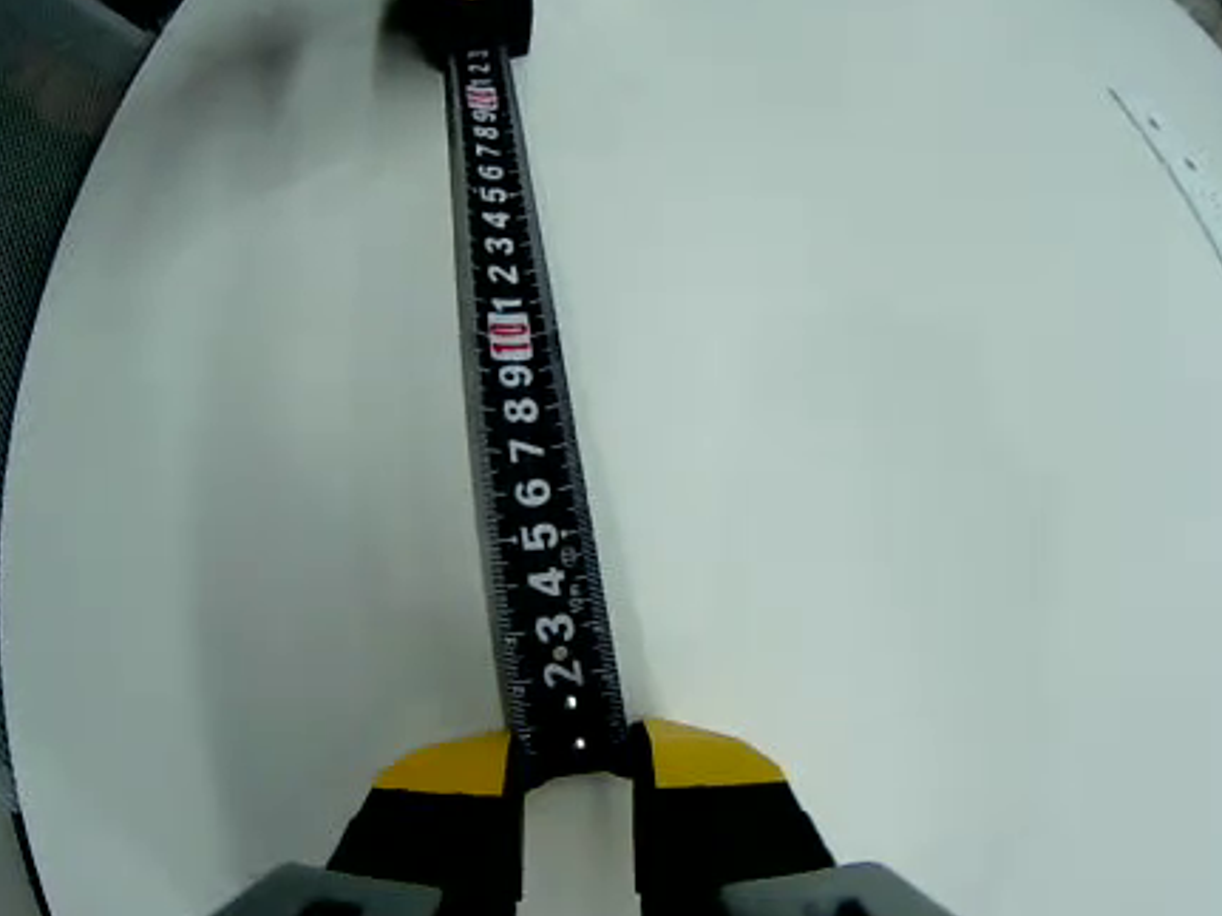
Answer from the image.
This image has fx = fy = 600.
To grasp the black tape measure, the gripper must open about 0.02 m.
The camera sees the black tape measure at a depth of 0.11 m.
